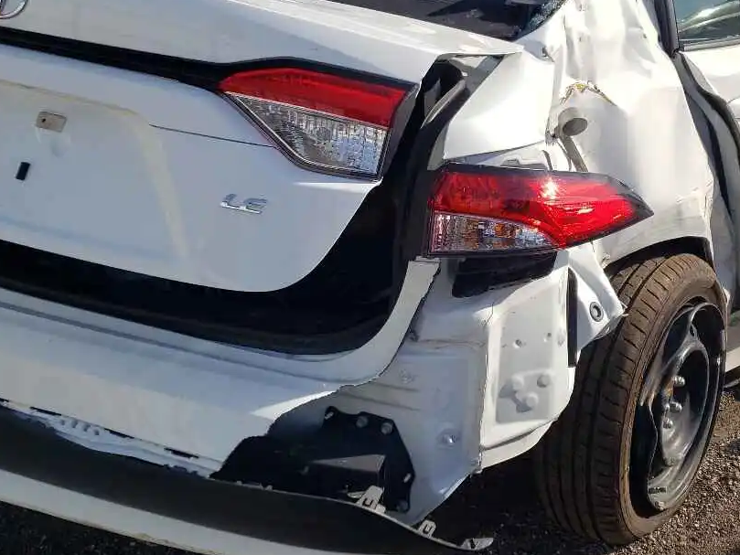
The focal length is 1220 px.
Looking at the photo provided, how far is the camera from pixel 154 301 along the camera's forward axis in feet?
7.81

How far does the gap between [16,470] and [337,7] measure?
3.48 feet

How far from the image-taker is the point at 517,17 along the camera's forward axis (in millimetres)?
2529

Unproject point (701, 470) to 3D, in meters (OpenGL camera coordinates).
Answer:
(0.89, -0.52, -3.22)

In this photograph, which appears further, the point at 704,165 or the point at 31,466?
the point at 704,165

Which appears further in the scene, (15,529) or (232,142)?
(15,529)

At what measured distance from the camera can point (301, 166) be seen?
2.07 metres

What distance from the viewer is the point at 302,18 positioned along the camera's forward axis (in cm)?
214

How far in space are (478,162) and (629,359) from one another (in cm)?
67

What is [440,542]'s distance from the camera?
2214mm

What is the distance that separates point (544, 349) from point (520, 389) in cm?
9

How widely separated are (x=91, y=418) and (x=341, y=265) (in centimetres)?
55

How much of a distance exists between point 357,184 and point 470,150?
8.7 inches

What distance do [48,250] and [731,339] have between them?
1746 mm

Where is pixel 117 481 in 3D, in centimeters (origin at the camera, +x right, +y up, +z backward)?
(-44, -36, -222)

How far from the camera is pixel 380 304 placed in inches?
90.3

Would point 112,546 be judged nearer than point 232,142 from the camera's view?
No

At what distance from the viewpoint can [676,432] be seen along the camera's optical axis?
294 centimetres

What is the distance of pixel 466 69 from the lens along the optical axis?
2.17 m

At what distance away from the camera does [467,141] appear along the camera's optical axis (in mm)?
2130

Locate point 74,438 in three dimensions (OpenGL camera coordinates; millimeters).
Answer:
(-524, -287, -2248)
